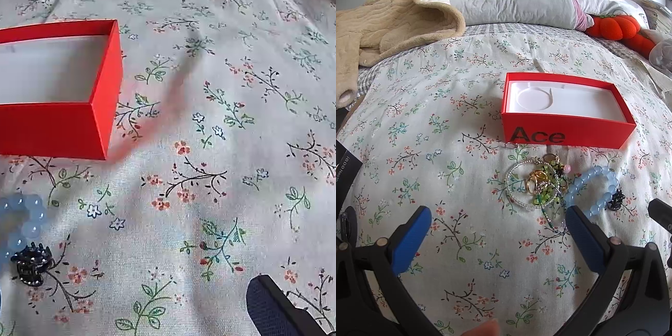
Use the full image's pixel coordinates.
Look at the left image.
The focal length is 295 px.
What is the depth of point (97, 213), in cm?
19.0
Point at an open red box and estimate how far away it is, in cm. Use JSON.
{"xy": [10, 131], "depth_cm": 18.4}
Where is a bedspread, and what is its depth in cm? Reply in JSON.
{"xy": [267, 145], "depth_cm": 20.9}
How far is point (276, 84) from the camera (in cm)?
24.1
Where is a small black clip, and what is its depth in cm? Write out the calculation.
Position in the image: (31, 264)
Edge pixels: (24, 247), (42, 276)
Span in pixels = sqrt((42 - 24)^2 + (276 - 247)^2) = 34 px
True span ≈ 2.0 cm
Depth = focal length * true span / span in pixels = 295 * 2.0 / 34 = 17.4 cm
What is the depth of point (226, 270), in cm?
16.9
